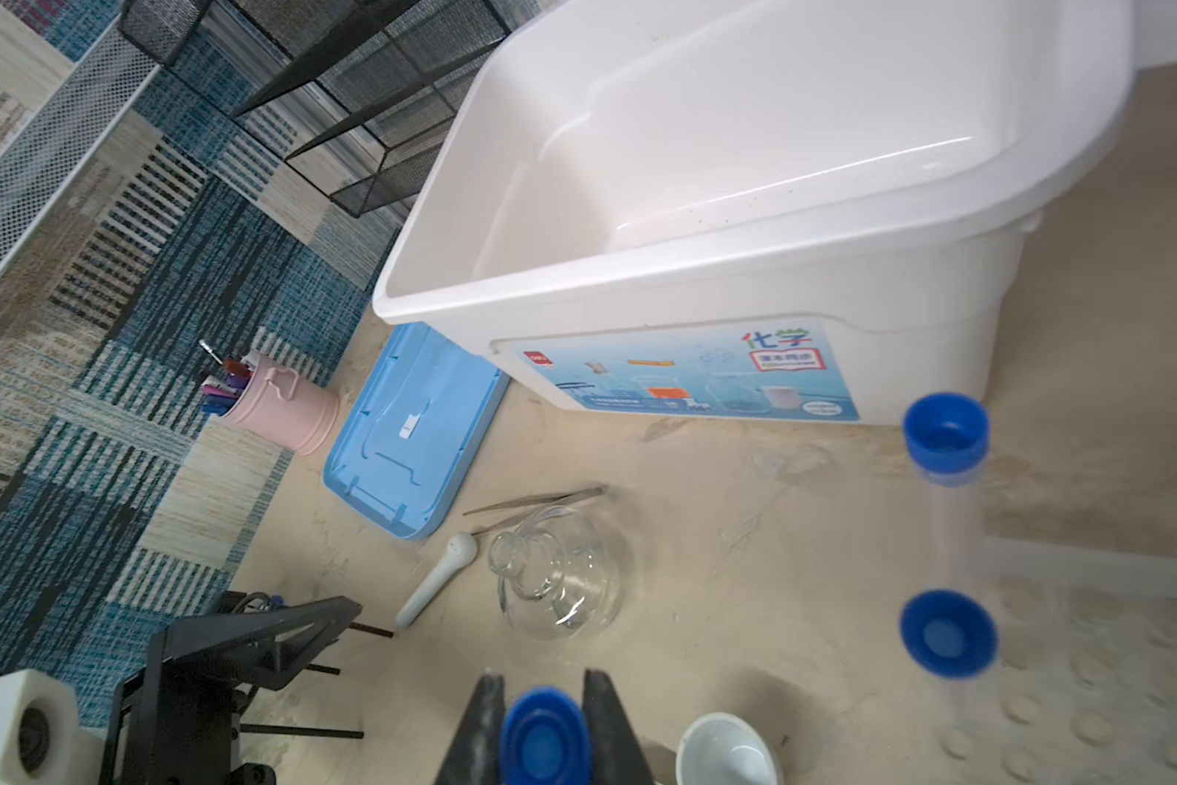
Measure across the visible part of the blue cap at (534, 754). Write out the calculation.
Physical span ≈ 1.3 cm
Edges: (499, 754), (590, 754)
Span in the image = 590 - 499 = 91 px
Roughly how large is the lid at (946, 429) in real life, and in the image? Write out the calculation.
Physical span ≈ 1.7 cm
Edges: (946, 393), (946, 474)
Span in the image = 474 - 393 = 81 px
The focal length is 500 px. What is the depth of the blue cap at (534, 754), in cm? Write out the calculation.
Distance = focal length * physical span / span in the image = 500 * 1.3 / 91 = 7.1 cm
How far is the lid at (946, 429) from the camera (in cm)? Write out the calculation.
Distance = focal length * physical span / span in the image = 500 * 1.7 / 81 = 10.5 cm
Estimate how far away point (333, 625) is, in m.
0.247
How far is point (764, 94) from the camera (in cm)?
32.5
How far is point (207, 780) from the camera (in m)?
0.215
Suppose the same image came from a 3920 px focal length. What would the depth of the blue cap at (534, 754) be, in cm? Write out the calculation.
Distance = focal length * physical span / span in the image = 3920 * 1.3 / 91 = 56.0 cm
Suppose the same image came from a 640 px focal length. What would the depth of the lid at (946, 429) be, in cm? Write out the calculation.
Distance = focal length * physical span / span in the image = 640 * 1.7 / 81 = 13.4 cm
